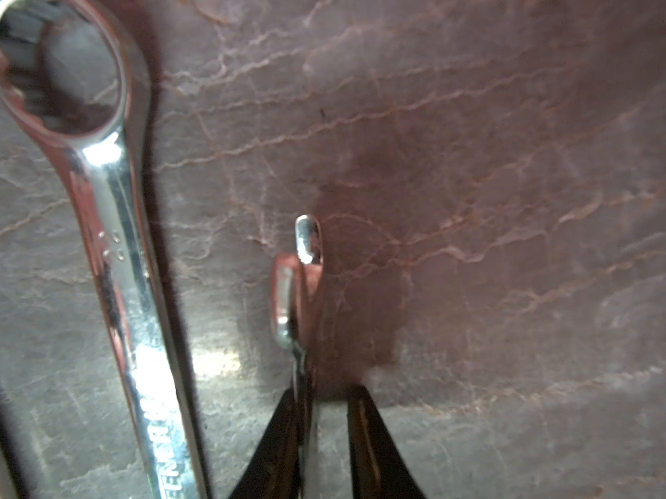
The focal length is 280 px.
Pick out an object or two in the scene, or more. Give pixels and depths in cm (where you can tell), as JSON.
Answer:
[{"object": "small wrench", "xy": [294, 298]}, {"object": "long combination wrench", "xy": [113, 242], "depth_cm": 7.8}]

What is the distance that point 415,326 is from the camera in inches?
3.72

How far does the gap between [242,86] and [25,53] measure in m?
0.05

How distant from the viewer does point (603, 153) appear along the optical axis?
85mm

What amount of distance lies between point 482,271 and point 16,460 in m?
0.17

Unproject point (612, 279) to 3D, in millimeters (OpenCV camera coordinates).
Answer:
(90, 9, 95)

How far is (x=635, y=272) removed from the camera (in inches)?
3.73

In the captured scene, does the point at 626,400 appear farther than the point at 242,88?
Yes

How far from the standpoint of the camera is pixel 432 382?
0.328 ft

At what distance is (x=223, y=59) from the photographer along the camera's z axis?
0.07m

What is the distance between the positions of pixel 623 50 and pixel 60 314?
0.591 feet

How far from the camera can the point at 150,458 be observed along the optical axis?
9.7 cm

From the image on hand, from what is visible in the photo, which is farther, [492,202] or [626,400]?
[626,400]

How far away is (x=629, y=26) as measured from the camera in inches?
3.05

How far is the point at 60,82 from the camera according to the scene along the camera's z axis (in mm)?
69

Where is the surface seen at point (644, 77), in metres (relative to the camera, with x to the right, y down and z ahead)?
(0.086, -0.044, 0.081)

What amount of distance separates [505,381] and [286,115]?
0.11 meters

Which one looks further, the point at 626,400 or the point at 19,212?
the point at 626,400
